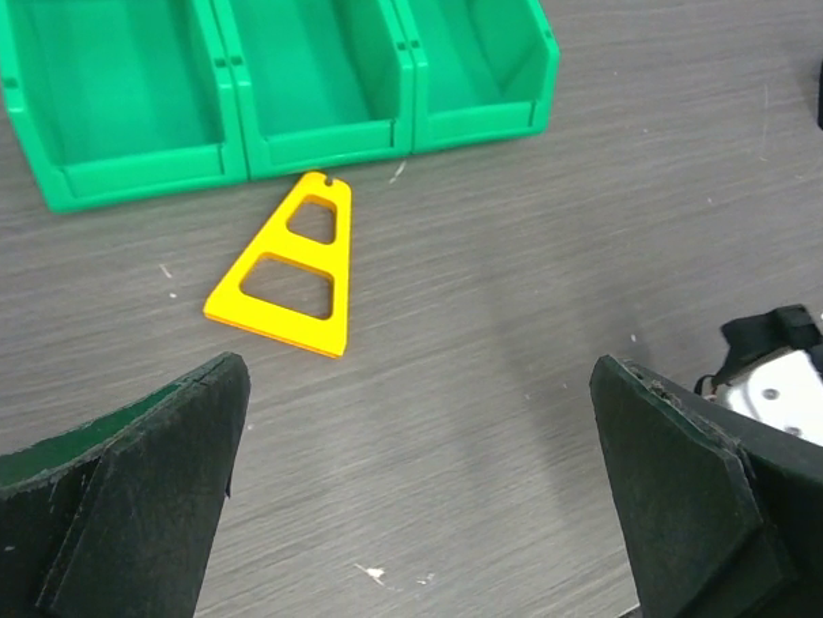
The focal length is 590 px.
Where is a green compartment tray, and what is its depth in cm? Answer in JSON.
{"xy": [208, 70], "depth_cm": 37.3}
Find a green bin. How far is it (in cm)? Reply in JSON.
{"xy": [116, 80], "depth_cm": 41.5}
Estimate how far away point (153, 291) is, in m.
0.390
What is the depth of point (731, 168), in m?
0.589
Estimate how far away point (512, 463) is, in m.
0.439
